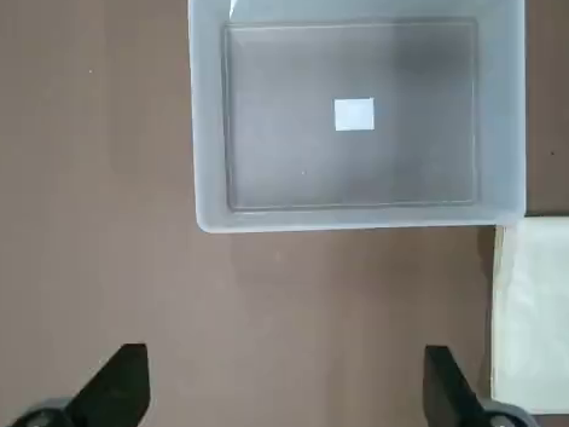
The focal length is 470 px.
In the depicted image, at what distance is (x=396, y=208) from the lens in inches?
21.47

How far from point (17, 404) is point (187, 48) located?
48.1 cm

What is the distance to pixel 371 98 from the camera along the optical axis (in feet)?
1.78

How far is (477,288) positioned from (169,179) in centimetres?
39.1

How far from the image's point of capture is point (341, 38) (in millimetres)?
539

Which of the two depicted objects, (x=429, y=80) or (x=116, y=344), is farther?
(x=116, y=344)

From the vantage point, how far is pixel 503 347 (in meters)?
0.55

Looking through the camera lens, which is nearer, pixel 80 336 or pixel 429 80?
pixel 429 80

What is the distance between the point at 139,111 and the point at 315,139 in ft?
0.69

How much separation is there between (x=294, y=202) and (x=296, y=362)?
0.19m

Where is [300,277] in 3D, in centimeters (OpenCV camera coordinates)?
(2.0, 7.6, 56.4)

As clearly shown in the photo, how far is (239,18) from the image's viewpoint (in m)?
0.53

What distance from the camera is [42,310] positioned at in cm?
58.8

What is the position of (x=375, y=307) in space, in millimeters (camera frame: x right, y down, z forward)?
(109, 113, 562)

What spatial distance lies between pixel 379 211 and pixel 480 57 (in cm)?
21.5

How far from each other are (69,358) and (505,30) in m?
0.62

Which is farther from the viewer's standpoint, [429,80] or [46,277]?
[46,277]

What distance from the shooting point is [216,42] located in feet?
1.74

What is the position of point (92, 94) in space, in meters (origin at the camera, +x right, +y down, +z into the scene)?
(-0.226, -0.140, 0.562)

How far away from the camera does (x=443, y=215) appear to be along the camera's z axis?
1.574 ft

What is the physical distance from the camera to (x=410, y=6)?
0.50 m
